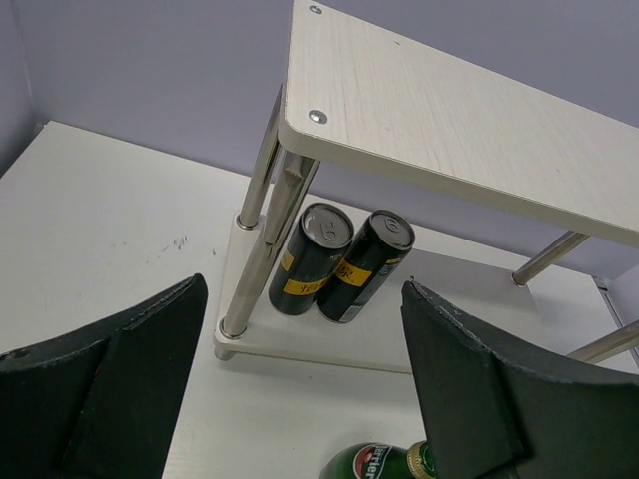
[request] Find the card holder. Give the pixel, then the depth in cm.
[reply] card holder not visible
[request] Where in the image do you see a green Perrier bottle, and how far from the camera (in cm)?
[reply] [384, 464], 33.5 centimeters
